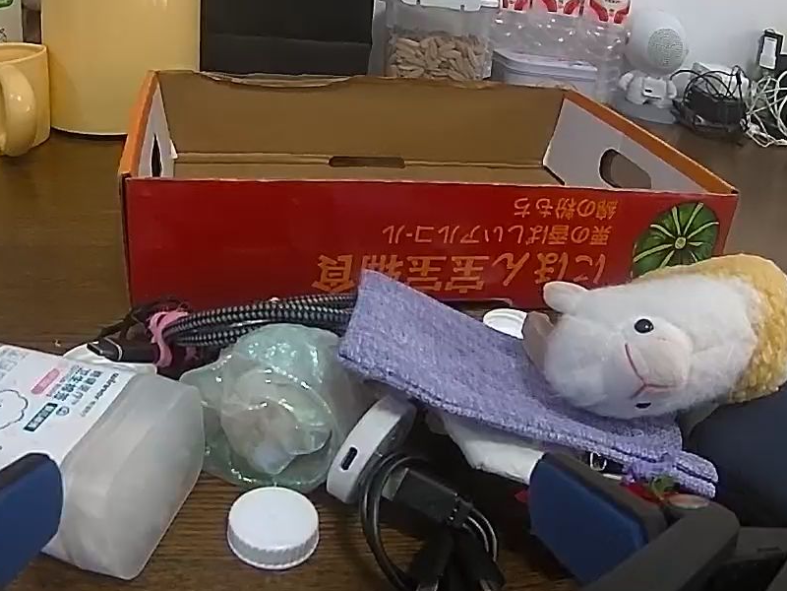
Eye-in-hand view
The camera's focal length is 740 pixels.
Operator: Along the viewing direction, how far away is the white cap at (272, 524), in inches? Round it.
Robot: 9in.
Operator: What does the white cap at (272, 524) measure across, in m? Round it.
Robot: 0.03m.
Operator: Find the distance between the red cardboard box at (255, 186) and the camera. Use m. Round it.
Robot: 0.32m.
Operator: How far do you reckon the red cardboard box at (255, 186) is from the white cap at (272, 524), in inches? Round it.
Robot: 6in.
